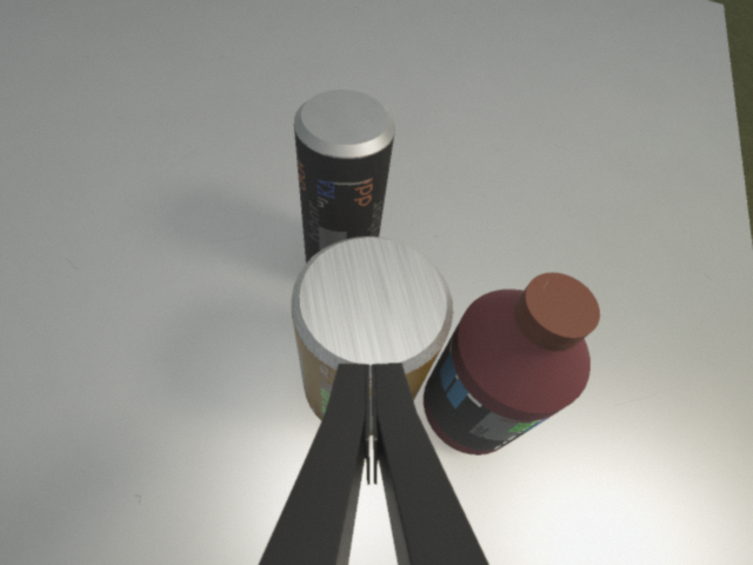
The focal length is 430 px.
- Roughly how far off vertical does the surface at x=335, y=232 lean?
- 0°.
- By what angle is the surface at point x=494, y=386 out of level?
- 54°.
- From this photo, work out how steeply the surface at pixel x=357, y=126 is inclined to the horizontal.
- 0°.
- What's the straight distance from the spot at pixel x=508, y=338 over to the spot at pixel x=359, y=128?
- 12.5cm.
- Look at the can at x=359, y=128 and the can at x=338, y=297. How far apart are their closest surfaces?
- 3.1cm.
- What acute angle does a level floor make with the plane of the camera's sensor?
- 33°.
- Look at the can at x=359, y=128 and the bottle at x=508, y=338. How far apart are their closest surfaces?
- 8.1cm.
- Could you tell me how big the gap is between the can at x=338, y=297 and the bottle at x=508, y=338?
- 0.6cm.
